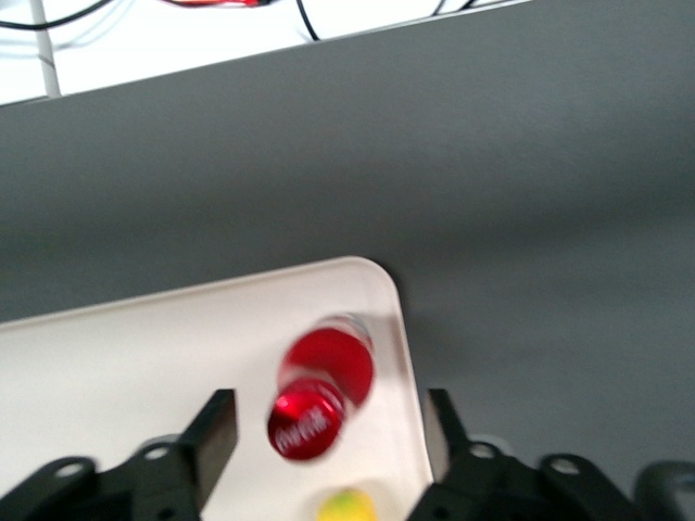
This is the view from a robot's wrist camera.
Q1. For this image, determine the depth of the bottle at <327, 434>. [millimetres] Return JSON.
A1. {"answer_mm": 183}

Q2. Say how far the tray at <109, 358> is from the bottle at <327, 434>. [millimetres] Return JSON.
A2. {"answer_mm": 226}

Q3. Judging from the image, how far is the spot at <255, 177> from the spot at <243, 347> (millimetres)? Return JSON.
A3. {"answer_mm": 134}

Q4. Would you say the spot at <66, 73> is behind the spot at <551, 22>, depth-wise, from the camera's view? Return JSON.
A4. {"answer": true}

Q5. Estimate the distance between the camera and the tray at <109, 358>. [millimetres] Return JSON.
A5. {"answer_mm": 322}

